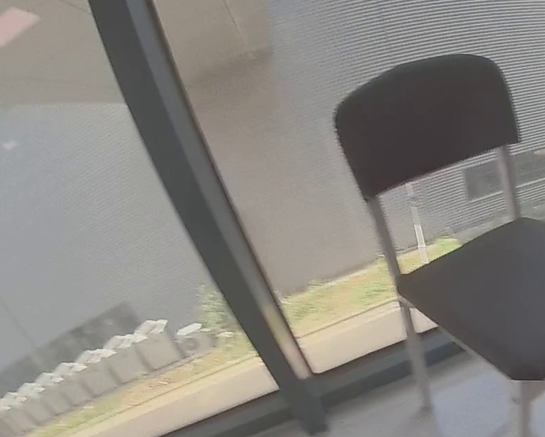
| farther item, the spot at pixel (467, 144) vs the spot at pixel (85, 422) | the spot at pixel (85, 422) |
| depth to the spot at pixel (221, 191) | 85 centimeters |
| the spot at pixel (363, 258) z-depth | 93 centimeters |
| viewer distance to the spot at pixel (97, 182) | 88 centimeters |
